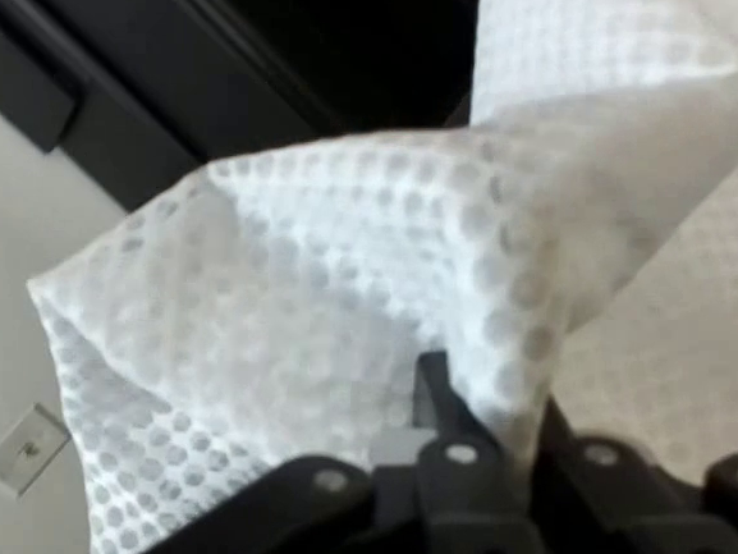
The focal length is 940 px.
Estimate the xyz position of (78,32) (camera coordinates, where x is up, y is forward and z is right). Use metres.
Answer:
(0.293, 1.129, -0.350)

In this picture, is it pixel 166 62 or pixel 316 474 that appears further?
pixel 166 62

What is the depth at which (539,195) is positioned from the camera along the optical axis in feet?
0.50

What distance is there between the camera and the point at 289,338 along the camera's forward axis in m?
0.17

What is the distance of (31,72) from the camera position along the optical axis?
1.14m

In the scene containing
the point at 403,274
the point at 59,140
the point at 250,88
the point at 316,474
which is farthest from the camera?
the point at 59,140

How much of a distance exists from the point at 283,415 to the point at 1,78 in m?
1.12

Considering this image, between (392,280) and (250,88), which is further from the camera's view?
(250,88)

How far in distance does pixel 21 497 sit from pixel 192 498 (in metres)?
1.08

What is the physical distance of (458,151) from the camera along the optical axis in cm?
15.7

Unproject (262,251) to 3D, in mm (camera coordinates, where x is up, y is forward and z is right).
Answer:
(5, 176, -20)

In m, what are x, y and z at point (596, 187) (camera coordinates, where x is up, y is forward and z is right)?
(0.015, 0.158, 0.037)

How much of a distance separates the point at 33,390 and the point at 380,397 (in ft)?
3.63

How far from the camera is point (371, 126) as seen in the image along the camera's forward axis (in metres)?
1.11

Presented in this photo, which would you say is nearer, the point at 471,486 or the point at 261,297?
the point at 471,486

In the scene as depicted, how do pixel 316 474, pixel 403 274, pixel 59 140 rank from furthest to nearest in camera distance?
1. pixel 59 140
2. pixel 403 274
3. pixel 316 474

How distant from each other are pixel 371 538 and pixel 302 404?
0.05m

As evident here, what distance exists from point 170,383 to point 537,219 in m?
0.07

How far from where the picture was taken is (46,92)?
115.0 cm

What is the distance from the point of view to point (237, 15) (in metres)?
1.04

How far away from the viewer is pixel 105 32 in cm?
111.0

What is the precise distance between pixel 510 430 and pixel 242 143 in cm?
101.9

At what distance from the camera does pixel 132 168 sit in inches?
48.46
